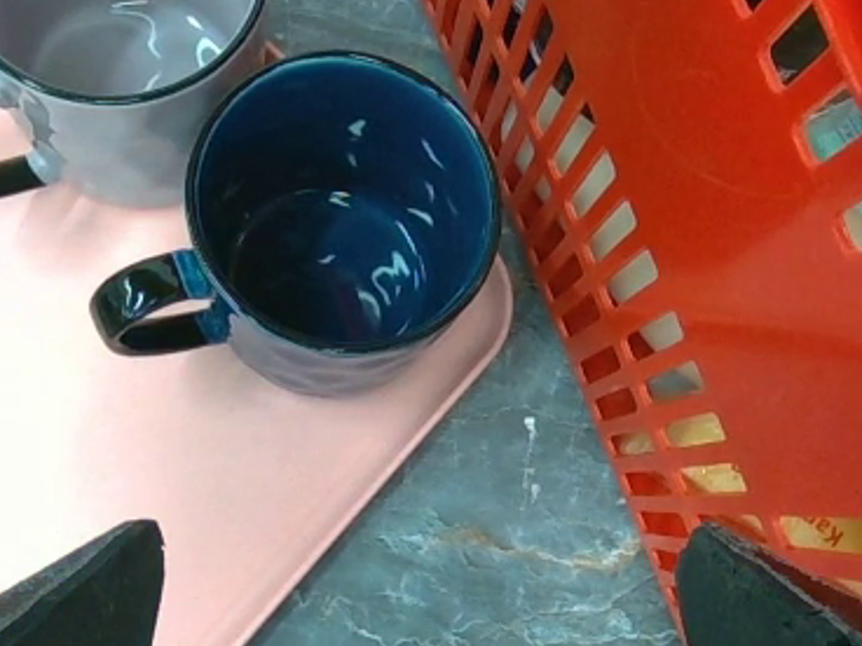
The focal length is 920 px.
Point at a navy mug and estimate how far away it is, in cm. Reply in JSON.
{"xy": [343, 200], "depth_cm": 32.9}
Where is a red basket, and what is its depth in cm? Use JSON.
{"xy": [710, 291], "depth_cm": 22.1}
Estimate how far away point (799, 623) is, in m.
0.102
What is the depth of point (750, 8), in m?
0.175
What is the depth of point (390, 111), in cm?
27.7
